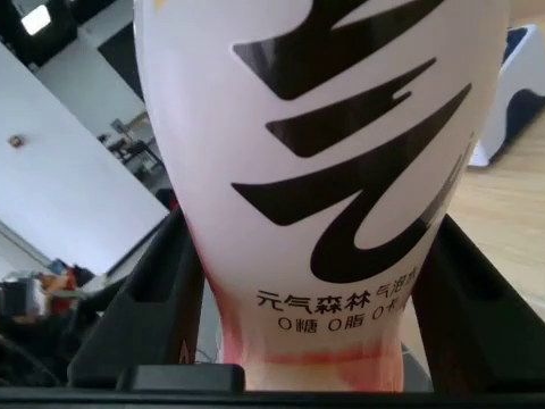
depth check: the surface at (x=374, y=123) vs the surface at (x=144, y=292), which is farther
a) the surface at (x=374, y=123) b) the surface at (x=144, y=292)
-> b
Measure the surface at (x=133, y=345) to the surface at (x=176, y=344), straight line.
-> 9 mm
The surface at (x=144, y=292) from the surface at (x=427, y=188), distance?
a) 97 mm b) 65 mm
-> b
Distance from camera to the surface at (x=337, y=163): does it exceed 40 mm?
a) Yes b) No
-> a
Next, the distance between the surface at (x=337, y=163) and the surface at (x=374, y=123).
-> 8 mm
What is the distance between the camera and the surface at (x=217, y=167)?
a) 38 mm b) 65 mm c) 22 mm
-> b
